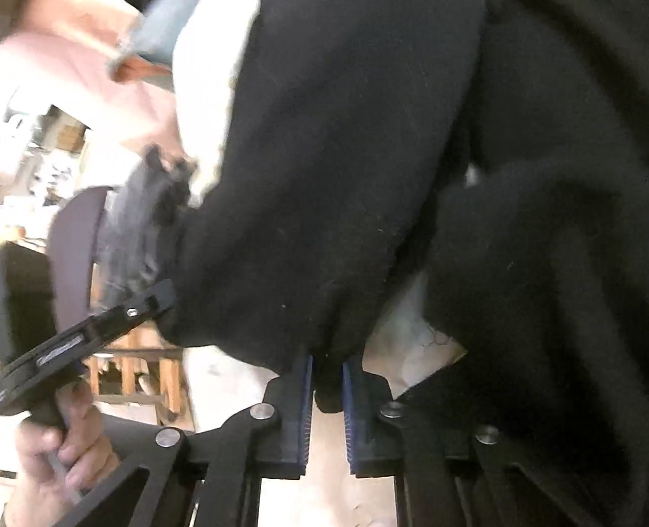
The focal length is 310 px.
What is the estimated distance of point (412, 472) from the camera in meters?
0.06

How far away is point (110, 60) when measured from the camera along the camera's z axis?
1.125ft

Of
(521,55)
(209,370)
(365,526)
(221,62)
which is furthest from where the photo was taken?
(221,62)

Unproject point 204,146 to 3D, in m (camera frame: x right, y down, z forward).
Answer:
(-0.163, -0.159, 0.375)

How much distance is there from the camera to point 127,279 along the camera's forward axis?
0.36 meters

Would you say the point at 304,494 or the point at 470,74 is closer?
the point at 470,74

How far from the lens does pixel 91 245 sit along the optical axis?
2.054 ft

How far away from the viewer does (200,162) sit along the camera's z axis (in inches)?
15.13

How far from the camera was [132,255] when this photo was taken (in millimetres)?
371

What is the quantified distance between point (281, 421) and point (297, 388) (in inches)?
0.61

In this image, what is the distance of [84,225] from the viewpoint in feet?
2.03

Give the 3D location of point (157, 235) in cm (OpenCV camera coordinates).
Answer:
(-23.4, -4.1, 38.5)

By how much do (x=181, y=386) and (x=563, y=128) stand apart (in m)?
1.65

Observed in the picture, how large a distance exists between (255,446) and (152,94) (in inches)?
32.48

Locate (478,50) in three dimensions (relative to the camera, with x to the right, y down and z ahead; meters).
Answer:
(0.083, -0.117, 0.122)

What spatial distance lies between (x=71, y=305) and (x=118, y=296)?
38.6 cm

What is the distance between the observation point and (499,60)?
0.382 ft

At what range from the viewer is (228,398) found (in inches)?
10.25

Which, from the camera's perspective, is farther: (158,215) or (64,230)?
(64,230)

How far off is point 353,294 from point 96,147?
2802 millimetres

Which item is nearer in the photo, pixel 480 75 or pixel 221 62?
pixel 480 75

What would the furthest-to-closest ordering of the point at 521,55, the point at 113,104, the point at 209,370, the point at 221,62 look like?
1. the point at 113,104
2. the point at 221,62
3. the point at 209,370
4. the point at 521,55

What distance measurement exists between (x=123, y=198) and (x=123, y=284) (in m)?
0.17
